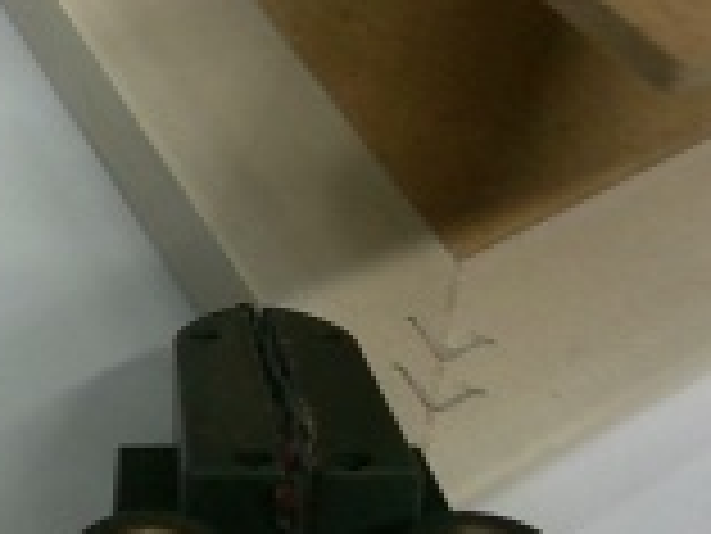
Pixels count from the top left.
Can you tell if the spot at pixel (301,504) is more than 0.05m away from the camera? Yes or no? Yes.
